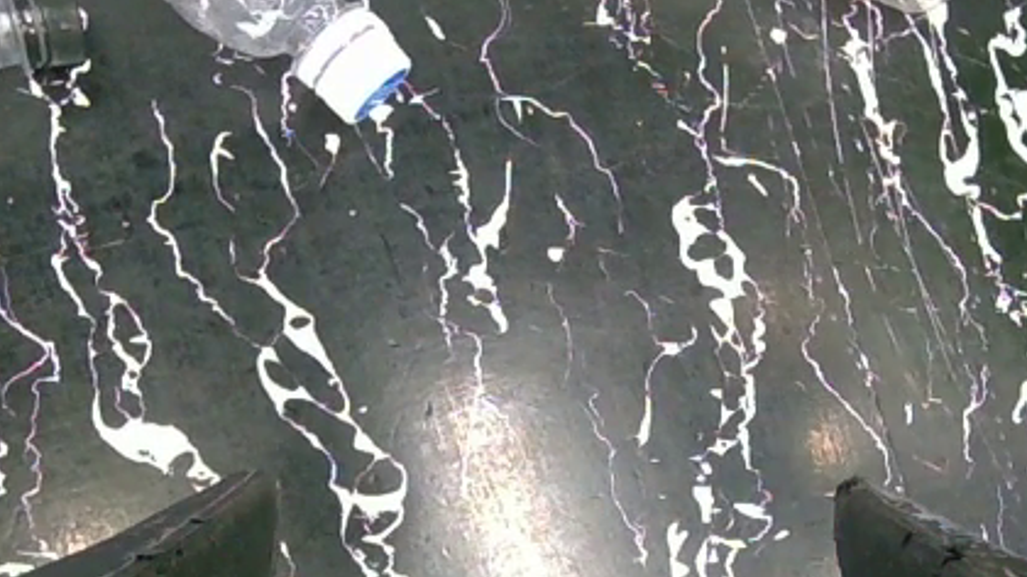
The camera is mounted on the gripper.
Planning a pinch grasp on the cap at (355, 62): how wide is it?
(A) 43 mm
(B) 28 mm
(B)
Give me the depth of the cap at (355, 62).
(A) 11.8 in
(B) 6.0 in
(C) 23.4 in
(A)
